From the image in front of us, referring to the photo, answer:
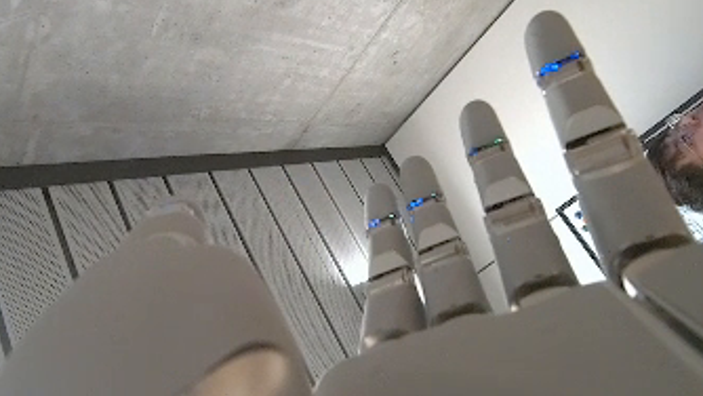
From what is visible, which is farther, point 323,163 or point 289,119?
point 323,163

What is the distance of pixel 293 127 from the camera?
209.0 cm

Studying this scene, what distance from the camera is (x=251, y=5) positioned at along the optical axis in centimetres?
140.0

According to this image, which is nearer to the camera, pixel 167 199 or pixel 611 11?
pixel 167 199

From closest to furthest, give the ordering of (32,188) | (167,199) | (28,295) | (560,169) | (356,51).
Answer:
(28,295) < (32,188) < (167,199) < (356,51) < (560,169)

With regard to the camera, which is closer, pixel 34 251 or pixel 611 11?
pixel 34 251

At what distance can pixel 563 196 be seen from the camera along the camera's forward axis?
85.19 inches

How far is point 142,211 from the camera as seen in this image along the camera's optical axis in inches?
60.80

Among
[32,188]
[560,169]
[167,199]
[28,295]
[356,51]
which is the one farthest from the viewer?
[560,169]

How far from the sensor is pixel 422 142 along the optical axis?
2.628 m

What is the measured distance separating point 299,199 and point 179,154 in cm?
55.3

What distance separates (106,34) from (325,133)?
122.6 centimetres

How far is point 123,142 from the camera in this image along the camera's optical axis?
5.067ft

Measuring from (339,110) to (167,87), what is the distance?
2.982ft

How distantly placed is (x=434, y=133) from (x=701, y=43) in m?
1.169

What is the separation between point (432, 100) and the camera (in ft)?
8.464

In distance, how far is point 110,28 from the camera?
1.189m

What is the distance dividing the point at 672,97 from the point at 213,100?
5.779 ft

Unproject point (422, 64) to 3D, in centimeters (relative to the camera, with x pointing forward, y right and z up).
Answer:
(229.4, 33.7, 59.9)

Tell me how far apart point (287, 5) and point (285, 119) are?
578 millimetres

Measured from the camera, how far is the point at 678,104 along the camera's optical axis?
1873 millimetres

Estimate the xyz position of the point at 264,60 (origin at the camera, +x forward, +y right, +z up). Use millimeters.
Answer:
(1627, -311, 445)

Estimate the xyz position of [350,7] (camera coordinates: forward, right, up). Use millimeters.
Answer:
(1662, -9, 622)
